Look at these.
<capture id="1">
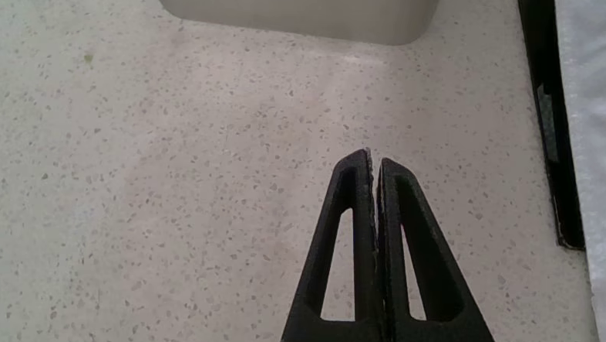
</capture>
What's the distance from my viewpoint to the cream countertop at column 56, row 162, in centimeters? 30.7 centimetres.
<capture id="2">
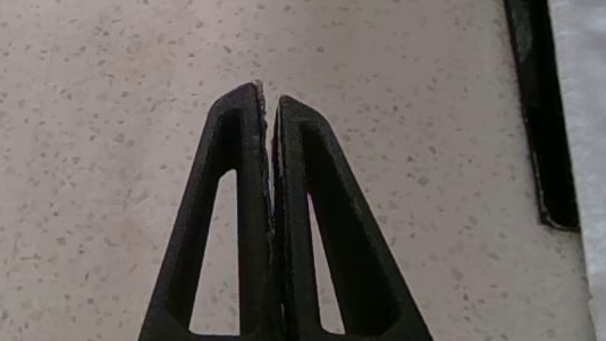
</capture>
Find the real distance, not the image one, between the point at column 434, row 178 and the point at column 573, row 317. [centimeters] 6.8 centimetres.
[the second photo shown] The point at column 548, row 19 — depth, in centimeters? 33.5 centimetres.
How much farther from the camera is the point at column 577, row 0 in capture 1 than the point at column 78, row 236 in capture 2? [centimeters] 9.2 centimetres.
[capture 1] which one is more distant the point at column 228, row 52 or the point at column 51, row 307 The point at column 228, row 52.
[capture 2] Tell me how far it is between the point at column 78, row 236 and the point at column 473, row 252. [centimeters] 14.6 centimetres.
